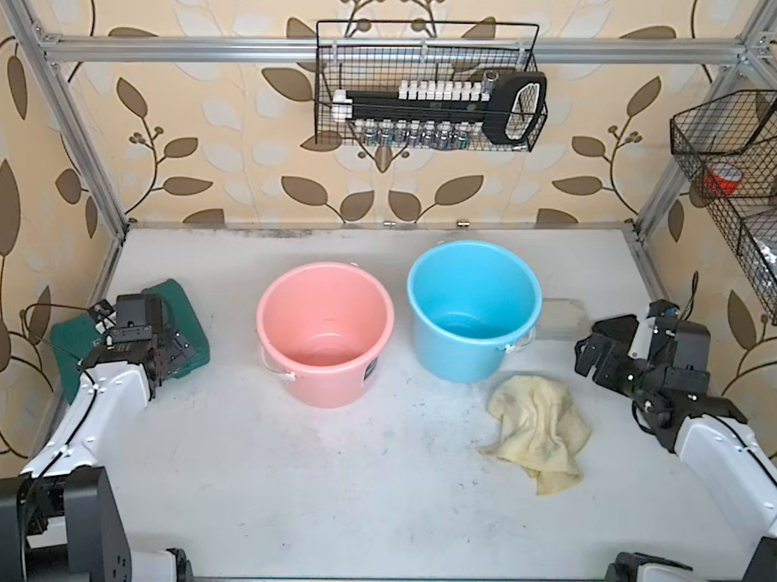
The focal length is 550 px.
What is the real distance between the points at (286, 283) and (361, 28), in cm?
44.5
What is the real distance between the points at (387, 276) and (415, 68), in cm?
36.1
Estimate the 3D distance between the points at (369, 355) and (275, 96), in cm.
52.0
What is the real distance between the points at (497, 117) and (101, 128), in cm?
74.7
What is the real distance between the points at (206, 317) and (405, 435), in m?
0.449
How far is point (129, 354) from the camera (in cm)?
62.8
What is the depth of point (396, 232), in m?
1.224
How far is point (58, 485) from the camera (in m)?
0.449
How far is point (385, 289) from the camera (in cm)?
89.0
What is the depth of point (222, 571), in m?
0.809
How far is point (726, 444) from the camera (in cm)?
54.7
